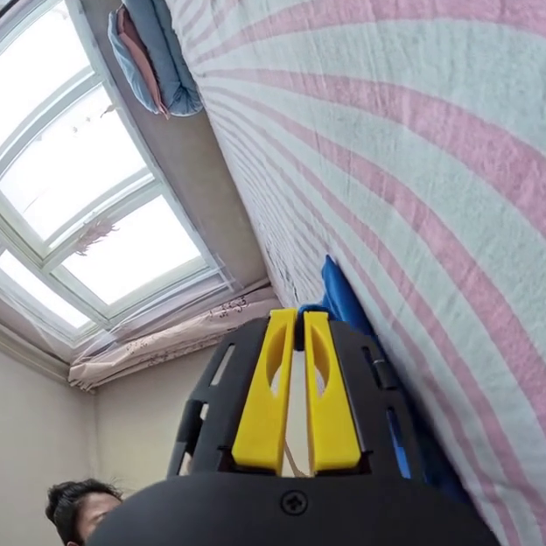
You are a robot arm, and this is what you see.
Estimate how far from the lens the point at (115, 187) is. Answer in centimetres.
roughly 170.3 centimetres
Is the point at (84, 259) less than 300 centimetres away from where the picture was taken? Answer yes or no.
yes
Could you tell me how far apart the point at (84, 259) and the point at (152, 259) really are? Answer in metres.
roughly 0.670 metres
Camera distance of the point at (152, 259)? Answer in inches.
roughly 89.5 inches
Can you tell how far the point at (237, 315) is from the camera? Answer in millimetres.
roughly 2439 millimetres
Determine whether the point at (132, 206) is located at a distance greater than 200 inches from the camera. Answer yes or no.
no
